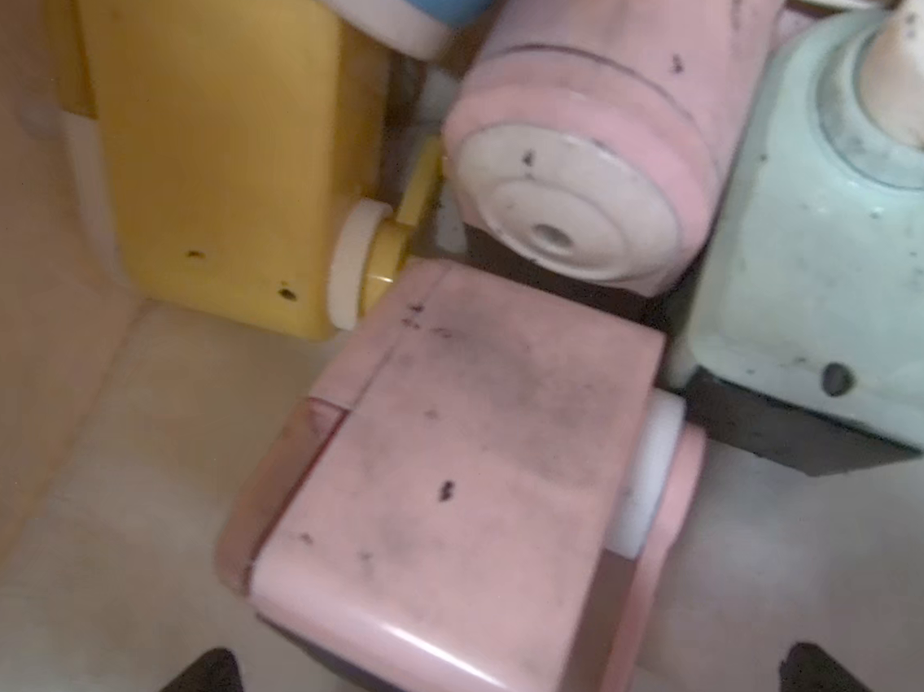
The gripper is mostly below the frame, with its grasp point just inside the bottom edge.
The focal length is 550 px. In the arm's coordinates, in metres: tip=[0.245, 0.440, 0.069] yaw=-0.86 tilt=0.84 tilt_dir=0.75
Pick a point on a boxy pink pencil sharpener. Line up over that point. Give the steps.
Boxy pink pencil sharpener: pixel (463, 502)
Where the gripper would land: (511, 685)
Offset right in the image ≈ -0.008 m
Offset up in the image ≈ 0.028 m
Image right, in the arm's axes = (cos(yaw), sin(yaw)) = (cos(-0.86), sin(-0.86)) = (0.652, -0.758)
Image up, in the arm's axes = (-sin(yaw), cos(yaw)) = (0.758, 0.652)
Move = offset right × image right + offset up × image up = -0.008 × (0.652, -0.758) + 0.028 × (0.758, 0.652) = (0.016, 0.024) m
New position = tip + move = (0.245, 0.440) + (0.016, 0.024) = (0.261, 0.464) m
Distance to move = √(0.016² + 0.024²) = 0.029 m
Lined up before the move (within 0.02 m)? 0.029 ≥ 0.02, so no
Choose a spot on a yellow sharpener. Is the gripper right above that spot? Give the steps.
Yellow sharpener: pixel (217, 145)
Where the gripper would land: (511, 685)
Offset right in the image ≈ -0.067 m
Offset up in the image ≈ 0.103 m
Image right, in the arm's axes = (cos(yaw), sin(yaw)) = (cos(-0.86), sin(-0.86)) = (0.652, -0.758)
Image up, in the arm's axes = (-sin(yaw), cos(yaw)) = (0.758, 0.652)
Move = offset right × image right + offset up × image up = -0.067 × (0.652, -0.758) + 0.103 × (0.758, 0.652) = (0.034, 0.118) m
New position = tip + move = (0.245, 0.440) + (0.034, 0.118) = (0.279, 0.558) m
Distance to move = √(0.034² + 0.118²) = 0.123 m
Lined up (within 0.02 m)? 0.123 ≥ 0.02, so no
